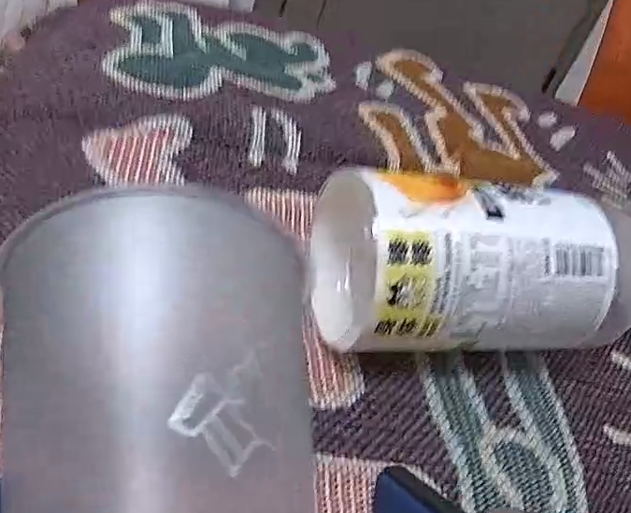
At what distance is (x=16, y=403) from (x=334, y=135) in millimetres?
235

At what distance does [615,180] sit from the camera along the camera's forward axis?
42.6 centimetres

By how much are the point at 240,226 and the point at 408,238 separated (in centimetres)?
7.3

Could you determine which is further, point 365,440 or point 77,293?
point 365,440

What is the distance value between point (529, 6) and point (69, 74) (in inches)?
63.64

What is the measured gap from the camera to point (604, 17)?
1.68 meters

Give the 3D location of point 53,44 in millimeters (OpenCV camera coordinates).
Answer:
(-131, -112, 331)

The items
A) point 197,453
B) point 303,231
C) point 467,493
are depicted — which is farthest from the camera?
point 303,231

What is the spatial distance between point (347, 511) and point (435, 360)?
0.08 meters

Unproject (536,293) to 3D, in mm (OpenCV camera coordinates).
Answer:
(76, 11, 229)

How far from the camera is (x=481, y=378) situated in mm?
259

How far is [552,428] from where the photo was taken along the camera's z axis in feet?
0.83

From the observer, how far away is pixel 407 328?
8.58 inches

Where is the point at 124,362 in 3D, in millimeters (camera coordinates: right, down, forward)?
(-35, 20, 125)

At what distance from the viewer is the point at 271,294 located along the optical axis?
5.86 inches

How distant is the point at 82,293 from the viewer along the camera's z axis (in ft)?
0.43

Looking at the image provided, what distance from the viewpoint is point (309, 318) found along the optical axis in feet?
0.83

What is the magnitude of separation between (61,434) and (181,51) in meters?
0.27

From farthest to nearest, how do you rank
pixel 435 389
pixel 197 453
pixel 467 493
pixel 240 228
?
1. pixel 435 389
2. pixel 467 493
3. pixel 240 228
4. pixel 197 453

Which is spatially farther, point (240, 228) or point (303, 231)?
point (303, 231)

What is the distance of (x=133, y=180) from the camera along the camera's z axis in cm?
27.0

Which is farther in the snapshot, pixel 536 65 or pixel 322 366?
pixel 536 65

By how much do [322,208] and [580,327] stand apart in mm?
105
